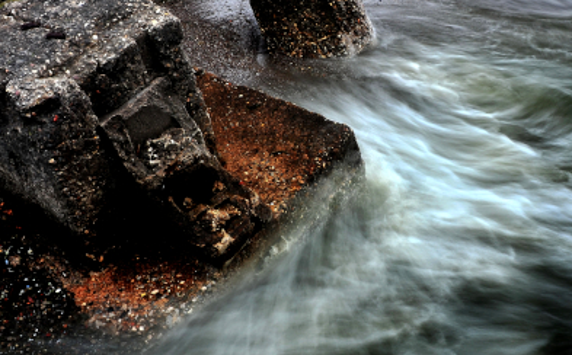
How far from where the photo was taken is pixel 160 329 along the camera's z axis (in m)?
3.31

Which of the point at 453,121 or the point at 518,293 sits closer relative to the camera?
the point at 518,293

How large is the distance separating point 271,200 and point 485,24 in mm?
4807

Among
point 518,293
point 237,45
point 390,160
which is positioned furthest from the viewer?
point 237,45

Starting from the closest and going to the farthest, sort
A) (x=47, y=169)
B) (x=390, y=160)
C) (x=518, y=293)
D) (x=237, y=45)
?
(x=47, y=169) < (x=518, y=293) < (x=390, y=160) < (x=237, y=45)

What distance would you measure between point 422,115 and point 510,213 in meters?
1.59

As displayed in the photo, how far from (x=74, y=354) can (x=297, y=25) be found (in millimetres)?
3952

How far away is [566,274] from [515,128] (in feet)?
6.42

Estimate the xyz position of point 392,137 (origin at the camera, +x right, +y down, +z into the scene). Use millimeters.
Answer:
(1037, -390, 5346)

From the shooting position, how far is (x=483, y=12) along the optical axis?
735cm

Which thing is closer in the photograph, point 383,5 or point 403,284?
point 403,284

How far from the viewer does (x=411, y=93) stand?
5.92 meters

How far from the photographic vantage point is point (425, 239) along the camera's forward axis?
4.21 m

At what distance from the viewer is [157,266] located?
350cm

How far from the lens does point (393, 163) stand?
16.2 feet

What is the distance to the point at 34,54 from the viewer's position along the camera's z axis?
3209 millimetres

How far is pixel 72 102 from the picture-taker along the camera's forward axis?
117 inches

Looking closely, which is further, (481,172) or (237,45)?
(237,45)

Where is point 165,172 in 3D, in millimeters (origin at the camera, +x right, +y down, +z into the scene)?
(-674, -29, 3218)

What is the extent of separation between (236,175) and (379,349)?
1537 millimetres

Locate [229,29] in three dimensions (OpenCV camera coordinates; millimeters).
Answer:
(-646, -1710, 6532)

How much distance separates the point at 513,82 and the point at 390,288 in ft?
11.3

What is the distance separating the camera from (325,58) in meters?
6.03
